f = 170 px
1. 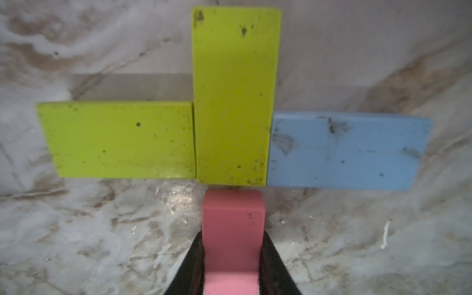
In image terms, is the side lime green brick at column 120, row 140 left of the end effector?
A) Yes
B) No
A
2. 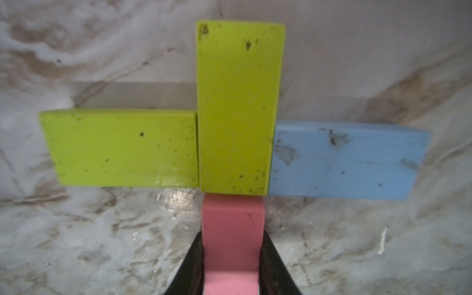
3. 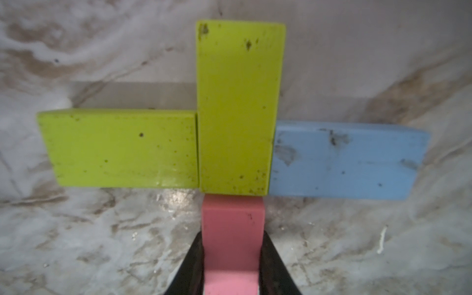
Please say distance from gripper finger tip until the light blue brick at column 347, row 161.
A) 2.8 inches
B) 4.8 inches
A
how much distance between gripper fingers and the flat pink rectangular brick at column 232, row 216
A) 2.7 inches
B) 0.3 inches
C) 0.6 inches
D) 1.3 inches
D
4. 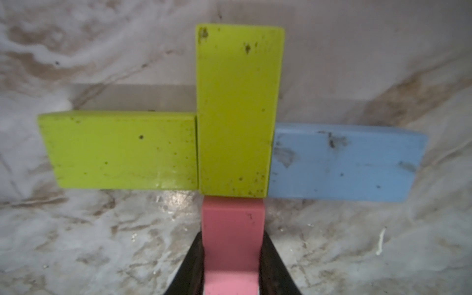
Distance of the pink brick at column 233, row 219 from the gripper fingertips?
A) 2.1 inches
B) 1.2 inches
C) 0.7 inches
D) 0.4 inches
B
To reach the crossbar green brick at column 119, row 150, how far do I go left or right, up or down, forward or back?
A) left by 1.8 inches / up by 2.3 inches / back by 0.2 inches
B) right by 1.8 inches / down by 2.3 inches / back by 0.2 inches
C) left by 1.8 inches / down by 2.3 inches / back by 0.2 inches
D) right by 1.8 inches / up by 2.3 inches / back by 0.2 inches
A
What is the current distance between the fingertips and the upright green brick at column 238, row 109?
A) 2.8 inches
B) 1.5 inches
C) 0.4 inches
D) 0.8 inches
A
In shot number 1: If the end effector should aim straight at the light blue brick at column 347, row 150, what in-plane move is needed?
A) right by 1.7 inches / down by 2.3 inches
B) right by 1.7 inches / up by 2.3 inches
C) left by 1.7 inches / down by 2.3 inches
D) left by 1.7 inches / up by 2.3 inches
B
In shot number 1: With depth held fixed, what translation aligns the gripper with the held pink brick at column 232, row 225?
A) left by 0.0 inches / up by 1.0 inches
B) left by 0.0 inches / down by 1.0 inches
A
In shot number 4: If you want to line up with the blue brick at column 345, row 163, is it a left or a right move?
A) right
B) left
A
